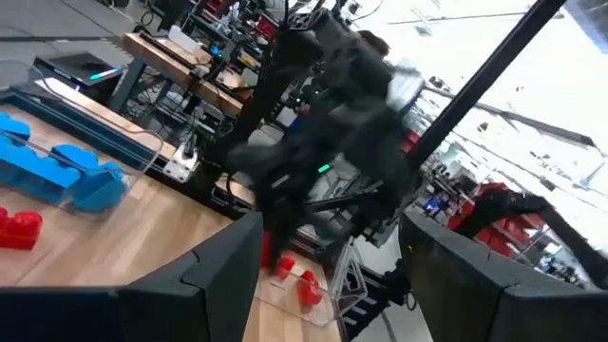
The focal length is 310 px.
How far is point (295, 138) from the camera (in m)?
0.346
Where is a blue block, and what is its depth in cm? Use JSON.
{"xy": [100, 189], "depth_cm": 45.6}
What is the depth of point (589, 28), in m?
2.362
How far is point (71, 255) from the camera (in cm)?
39.6
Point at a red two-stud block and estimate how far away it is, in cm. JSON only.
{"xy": [20, 227], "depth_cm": 35.2}
